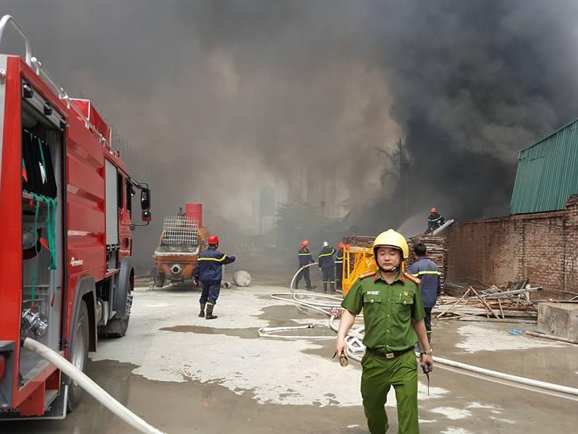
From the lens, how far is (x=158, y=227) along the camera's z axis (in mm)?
44794

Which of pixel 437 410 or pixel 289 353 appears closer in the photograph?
pixel 437 410

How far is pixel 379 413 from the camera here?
3.33 metres

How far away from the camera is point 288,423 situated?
168 inches

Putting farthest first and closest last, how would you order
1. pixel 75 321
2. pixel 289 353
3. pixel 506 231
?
pixel 506 231, pixel 289 353, pixel 75 321

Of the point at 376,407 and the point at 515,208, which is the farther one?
the point at 515,208

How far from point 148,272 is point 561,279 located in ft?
61.4

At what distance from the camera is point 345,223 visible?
39.8 metres

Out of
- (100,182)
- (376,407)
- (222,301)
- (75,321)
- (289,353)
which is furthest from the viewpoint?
(222,301)

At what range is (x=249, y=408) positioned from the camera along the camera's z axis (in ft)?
15.3

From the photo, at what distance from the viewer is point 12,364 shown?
113 inches

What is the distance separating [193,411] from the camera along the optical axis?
462 centimetres

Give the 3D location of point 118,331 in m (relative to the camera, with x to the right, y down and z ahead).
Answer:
(-2.74, 1.84, 7.75)

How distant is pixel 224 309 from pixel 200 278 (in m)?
1.96

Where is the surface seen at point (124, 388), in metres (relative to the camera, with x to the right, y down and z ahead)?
(-1.81, 1.88, 5.29)

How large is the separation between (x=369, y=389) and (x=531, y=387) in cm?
308

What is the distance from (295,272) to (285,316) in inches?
630

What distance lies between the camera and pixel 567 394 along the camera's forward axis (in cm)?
505

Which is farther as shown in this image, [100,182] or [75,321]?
[100,182]

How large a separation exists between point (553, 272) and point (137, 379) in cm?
1106

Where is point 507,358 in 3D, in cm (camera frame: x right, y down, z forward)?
(325, 209, 687)

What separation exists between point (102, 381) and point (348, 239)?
1299 cm

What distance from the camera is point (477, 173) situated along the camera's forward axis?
907 inches
